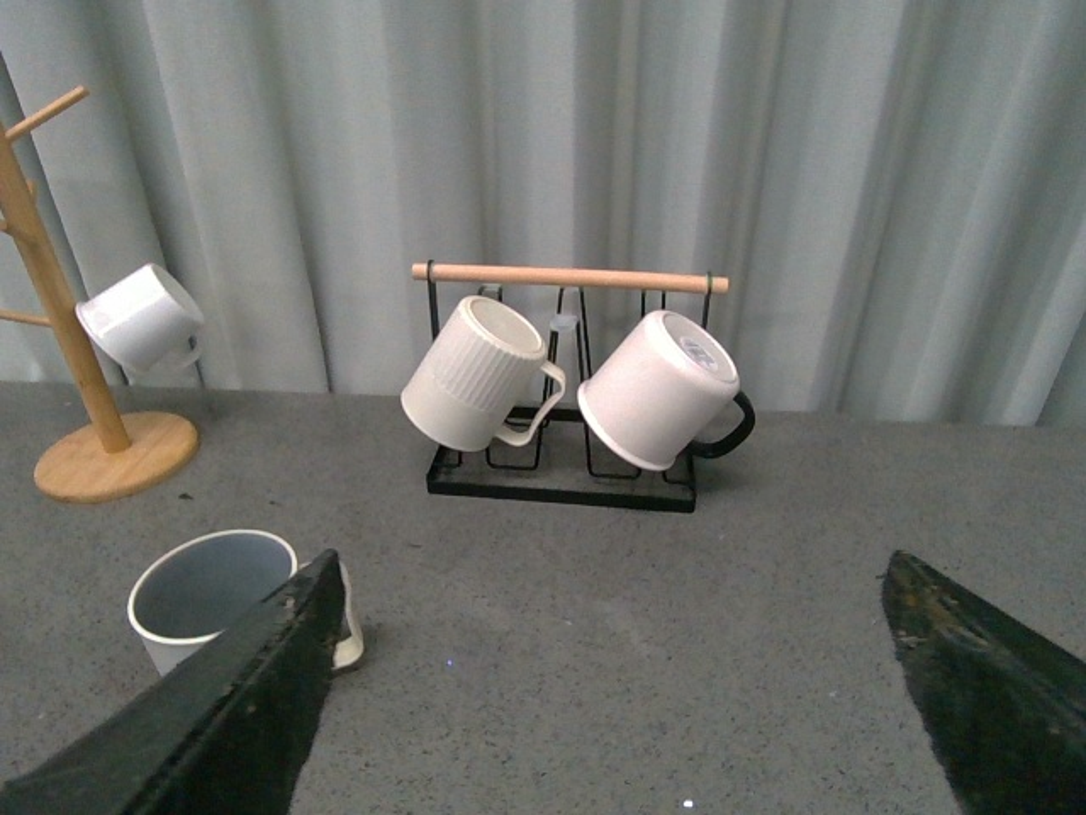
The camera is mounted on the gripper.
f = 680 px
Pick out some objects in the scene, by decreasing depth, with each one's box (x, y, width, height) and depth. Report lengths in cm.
1. gray curtain: [0, 0, 1086, 424], 61.4 cm
2. black metal drying rack: [412, 261, 316, 252], 60.5 cm
3. wooden mug tree: [0, 87, 199, 416], 60.4 cm
4. white mug: [76, 263, 128, 112], 54.1 cm
5. white mug: [400, 295, 165, 157], 48.4 cm
6. white mug: [577, 311, 178, 159], 47.4 cm
7. white mug: [127, 530, 236, 146], 37.8 cm

